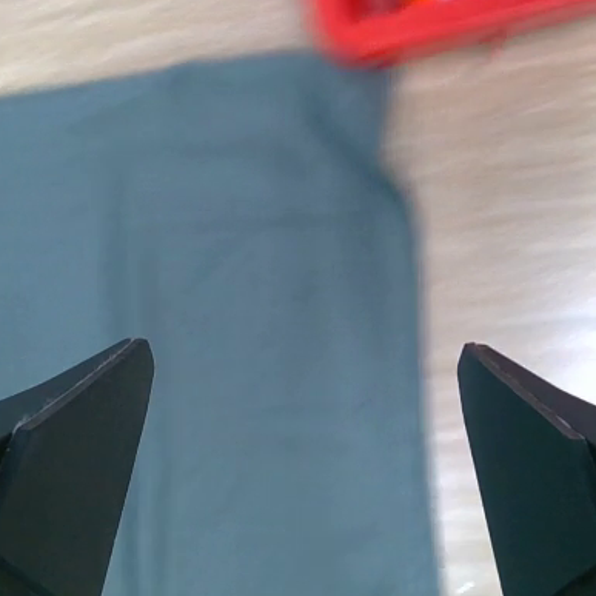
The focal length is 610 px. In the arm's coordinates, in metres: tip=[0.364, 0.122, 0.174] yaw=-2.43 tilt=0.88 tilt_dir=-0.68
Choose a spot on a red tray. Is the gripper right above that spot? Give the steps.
Red tray: at (362, 30)
Spot straight below the gripper: (370, 317)
Error right in the image ≈ 0.004 m
Error up in the image ≈ 0.114 m
Image right, in the arm's axes = (cos(yaw), sin(yaw)) = (cos(-2.43), sin(-2.43)) = (-0.757, -0.653)
Image up, in the arm's axes = (-sin(yaw), cos(yaw)) = (0.653, -0.757)
Move = error right * image right + error up * image up = 0.004 * (-0.757, -0.653) + 0.114 * (0.653, -0.757) = (0.071, -0.089) m
Goal = tip + move = (0.364, 0.122) + (0.071, -0.089) = (0.435, 0.033) m
Length of the move = sqrt(0.071^2 + (-0.089)^2) = 0.114 m
Lined up (within 0.02 m)? 0.114 >= 0.02, so no
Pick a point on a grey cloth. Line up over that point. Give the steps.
Grey cloth: at (208, 211)
Spot straight below the gripper: (370, 317)
Error right in the image ≈ -0.088 m
Error up in the image ≈ 0.054 m
Image right, in the arm's axes = (cos(yaw), sin(yaw)) = (cos(-2.43), sin(-2.43)) = (-0.757, -0.653)
Image up, in the arm's axes = (-sin(yaw), cos(yaw)) = (0.653, -0.757)
Move = error right * image right + error up * image up = -0.088 * (-0.757, -0.653) + 0.054 * (0.653, -0.757) = (0.102, 0.017) m
Goal = tip + move = (0.364, 0.122) + (0.102, 0.017) = (0.466, 0.139) m
Length of the move = sqrt(0.102^2 + 0.017^2) = 0.103 m
Lined up already (within 0.02 m)? 0.103 >= 0.02, so no
